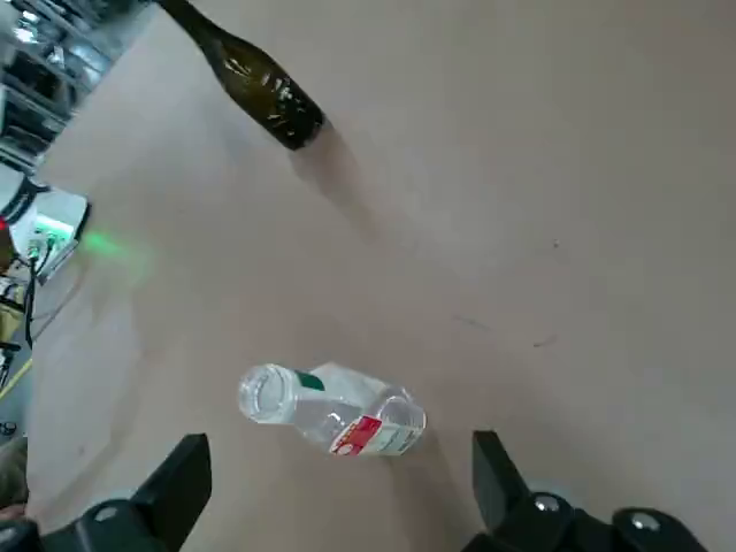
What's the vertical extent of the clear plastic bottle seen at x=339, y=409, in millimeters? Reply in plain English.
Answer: The clear plastic bottle seen at x=339, y=409 rises 199 mm from the work surface.
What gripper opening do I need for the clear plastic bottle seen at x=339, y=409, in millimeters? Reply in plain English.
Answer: A grasp on the clear plastic bottle seen at x=339, y=409 requires a jaw opening of about 63 mm.
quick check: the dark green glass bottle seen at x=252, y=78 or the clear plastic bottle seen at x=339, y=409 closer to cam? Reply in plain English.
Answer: In the depth comparison of the dark green glass bottle seen at x=252, y=78 and the clear plastic bottle seen at x=339, y=409, the closer one is the clear plastic bottle.
